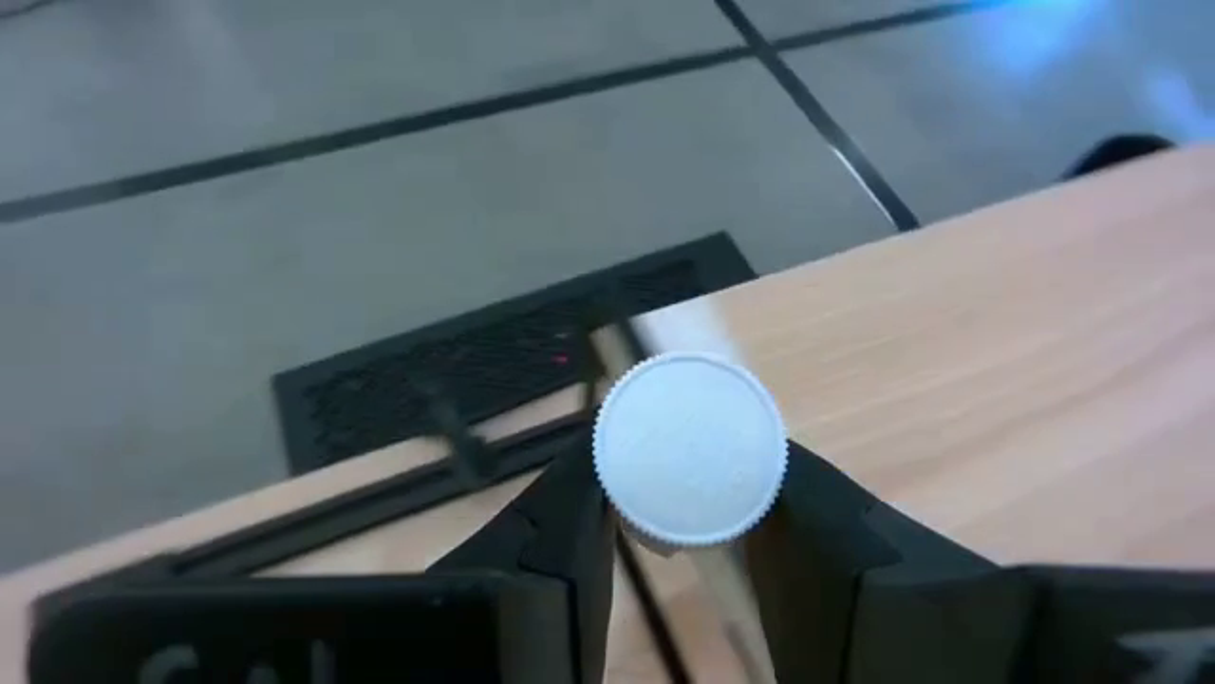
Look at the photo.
Q: Can you estimate how wide the white cap actually is? Tell me briefly.
A: 1.0 inches
Q: Along the viewing direction, how far away is the white cap? Tell me briefly.
A: Estimated at 3.3 inches.
